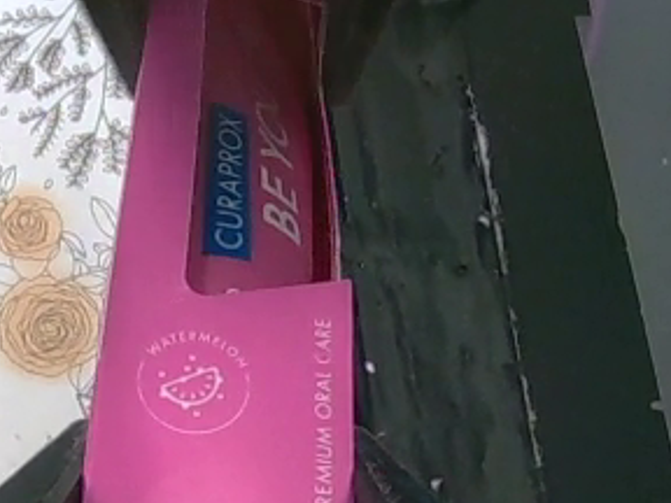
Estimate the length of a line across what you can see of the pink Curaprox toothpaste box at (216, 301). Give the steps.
Real size ≈ 3.5 cm
Endpoints: (110, 297), (350, 308)
Size in pixels = √((350 - 110)² + (308 - 297)²) = 240 px
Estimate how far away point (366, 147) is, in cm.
38.4
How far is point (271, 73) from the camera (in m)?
0.166
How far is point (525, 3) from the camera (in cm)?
41.2
